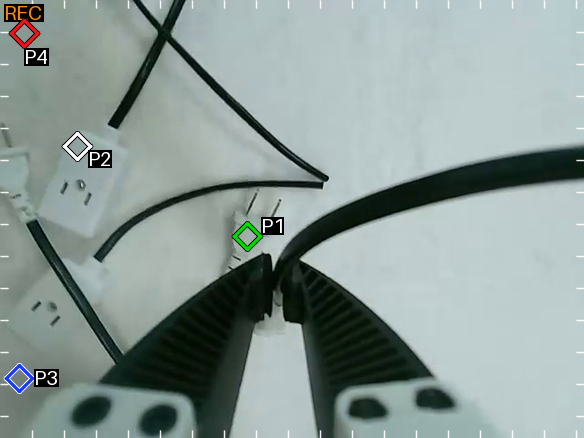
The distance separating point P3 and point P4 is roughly 18.5 centimetres.
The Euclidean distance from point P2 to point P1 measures 9.2 centimetres.
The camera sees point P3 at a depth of 23.1 centimetres.
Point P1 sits 22.2 centimetres from the camera.
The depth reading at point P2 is 19.5 centimetres.
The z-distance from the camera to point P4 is 20.2 centimetres.
